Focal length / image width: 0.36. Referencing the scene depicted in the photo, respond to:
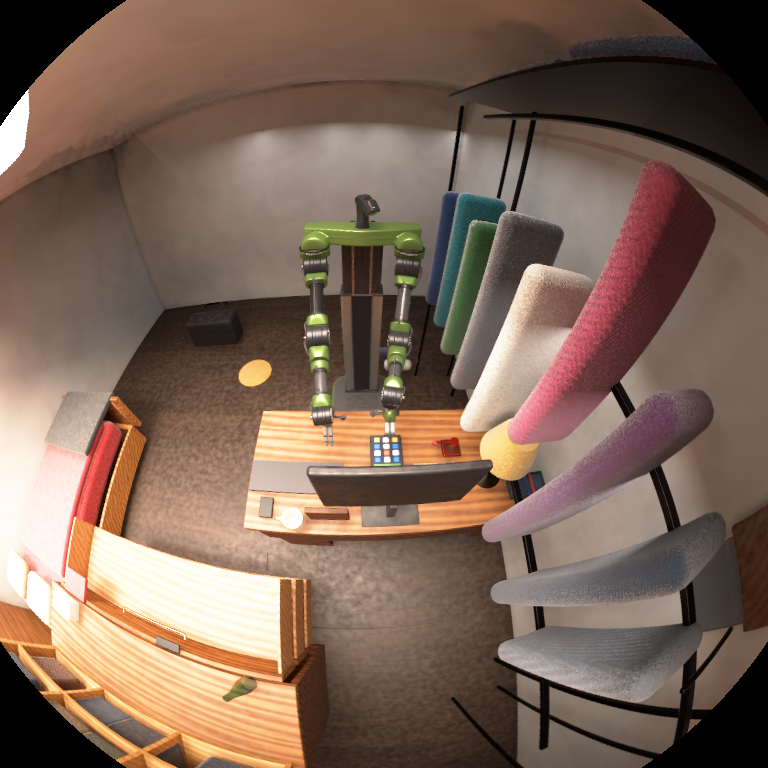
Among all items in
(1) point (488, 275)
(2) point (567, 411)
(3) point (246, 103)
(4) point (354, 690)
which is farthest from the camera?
(3) point (246, 103)

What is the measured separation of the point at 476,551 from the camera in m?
1.681

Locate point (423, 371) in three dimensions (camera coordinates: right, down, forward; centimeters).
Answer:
(39.4, -12.5, 276.0)

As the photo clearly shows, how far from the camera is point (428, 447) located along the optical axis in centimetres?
139.0

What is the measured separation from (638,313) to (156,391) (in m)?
3.646

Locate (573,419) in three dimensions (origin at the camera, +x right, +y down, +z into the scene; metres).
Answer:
(0.557, 0.104, 0.684)

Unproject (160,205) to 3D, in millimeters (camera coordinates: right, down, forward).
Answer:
(-2775, -2216, 2151)

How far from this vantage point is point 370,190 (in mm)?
2515

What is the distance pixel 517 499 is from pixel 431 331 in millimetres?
2396

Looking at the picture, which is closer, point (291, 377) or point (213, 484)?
point (213, 484)

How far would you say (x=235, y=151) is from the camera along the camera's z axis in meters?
1.931

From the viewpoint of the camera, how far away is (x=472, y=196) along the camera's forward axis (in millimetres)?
1067

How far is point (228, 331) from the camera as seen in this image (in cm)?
269.3

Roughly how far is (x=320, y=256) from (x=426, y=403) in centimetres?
168.8

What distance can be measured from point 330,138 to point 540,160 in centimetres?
209.9

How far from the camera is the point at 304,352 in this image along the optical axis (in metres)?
2.843

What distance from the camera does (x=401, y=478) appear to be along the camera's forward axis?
75.9cm

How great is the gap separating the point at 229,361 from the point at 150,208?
7.942ft

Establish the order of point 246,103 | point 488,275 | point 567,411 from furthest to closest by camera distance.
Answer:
point 246,103
point 488,275
point 567,411

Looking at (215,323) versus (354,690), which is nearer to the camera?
(354,690)

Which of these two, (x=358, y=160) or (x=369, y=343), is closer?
(x=369, y=343)

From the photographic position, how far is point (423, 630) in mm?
1312

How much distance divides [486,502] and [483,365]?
0.661 m
